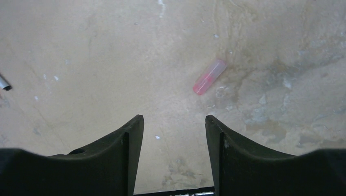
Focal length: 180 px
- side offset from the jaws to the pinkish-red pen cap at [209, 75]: right 34 mm
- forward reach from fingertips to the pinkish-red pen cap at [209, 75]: 47 mm
